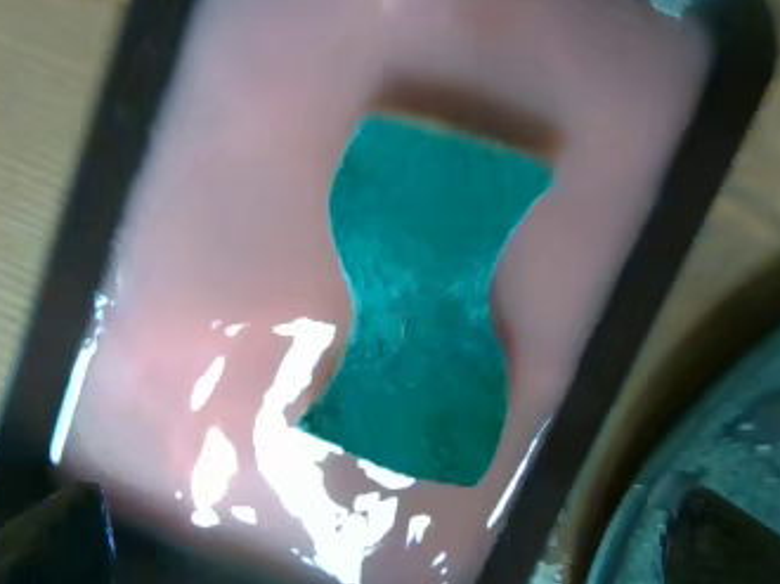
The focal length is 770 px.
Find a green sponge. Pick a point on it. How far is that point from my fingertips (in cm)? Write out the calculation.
Where the fingertips would meet: pixel (381, 525), depth: about 9.5 cm
Green sponge: pixel (438, 190), depth: about 24.3 cm
Forward = object depth - fingertip depth = 24.3 - 9.5 = 14.8 cm
Right of the fingertips: about 1.6 cm
Down from the fingertips: about -5.4 cm
Straight-line distance = sqrt(forward^2 + right^2 + down^2) = sqrt(14.8^2 + 1.6^2 + (-5.4)^2) = 15.8 cm
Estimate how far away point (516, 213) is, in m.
0.24
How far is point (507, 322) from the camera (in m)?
0.28
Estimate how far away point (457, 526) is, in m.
0.29
